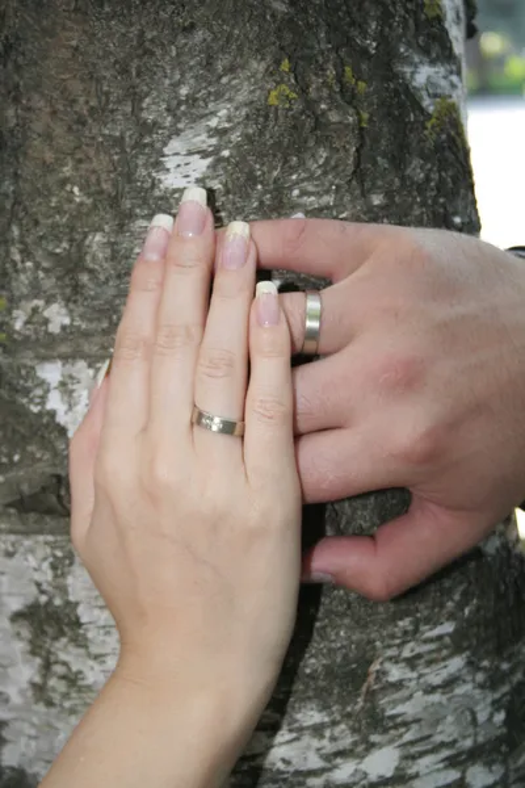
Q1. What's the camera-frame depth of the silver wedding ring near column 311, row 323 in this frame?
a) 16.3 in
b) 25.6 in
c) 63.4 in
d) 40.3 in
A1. a)

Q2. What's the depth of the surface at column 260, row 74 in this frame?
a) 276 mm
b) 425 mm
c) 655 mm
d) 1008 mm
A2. b)

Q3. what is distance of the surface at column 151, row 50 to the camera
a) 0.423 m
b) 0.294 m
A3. a)

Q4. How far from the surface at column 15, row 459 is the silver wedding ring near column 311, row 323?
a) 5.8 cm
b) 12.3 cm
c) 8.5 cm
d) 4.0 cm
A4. b)

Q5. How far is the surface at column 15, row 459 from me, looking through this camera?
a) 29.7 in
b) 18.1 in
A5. b)

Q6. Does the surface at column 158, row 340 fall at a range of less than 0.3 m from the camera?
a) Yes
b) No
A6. b)

